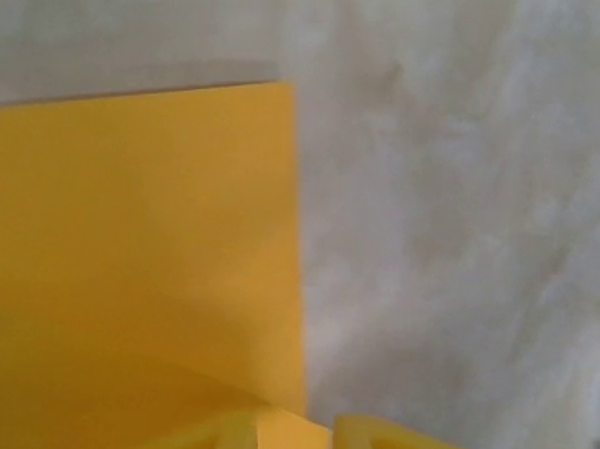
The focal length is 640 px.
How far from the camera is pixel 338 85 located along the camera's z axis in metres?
0.14

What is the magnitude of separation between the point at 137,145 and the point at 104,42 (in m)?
0.02

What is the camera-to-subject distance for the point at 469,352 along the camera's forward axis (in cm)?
19.6

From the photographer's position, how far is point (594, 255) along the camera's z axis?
252mm

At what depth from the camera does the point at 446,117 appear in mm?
169

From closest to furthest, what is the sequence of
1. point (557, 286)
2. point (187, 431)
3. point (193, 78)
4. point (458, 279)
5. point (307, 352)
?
1. point (187, 431)
2. point (193, 78)
3. point (307, 352)
4. point (458, 279)
5. point (557, 286)

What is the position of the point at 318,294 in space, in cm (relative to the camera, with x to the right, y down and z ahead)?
(0.4, 1.6, 14.5)

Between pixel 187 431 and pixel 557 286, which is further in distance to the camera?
pixel 557 286

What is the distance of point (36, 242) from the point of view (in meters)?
0.10

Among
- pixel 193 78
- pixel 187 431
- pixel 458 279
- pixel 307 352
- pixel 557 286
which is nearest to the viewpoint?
pixel 187 431

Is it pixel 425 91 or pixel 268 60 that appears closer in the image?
pixel 268 60

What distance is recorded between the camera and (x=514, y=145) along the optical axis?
196 mm

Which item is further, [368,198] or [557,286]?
[557,286]

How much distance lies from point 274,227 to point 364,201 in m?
0.03

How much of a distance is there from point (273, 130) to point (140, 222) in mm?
34

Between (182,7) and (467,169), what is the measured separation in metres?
0.10

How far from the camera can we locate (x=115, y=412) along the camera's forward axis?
111 millimetres

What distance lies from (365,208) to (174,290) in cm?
5.5

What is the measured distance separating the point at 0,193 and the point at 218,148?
4.0 centimetres

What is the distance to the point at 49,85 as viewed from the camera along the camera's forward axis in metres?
0.10

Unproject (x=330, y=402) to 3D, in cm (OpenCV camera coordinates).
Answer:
(0.7, 4.3, 15.4)

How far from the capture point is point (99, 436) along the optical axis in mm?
109

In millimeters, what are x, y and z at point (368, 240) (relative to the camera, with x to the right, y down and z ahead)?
(17, 4, 155)
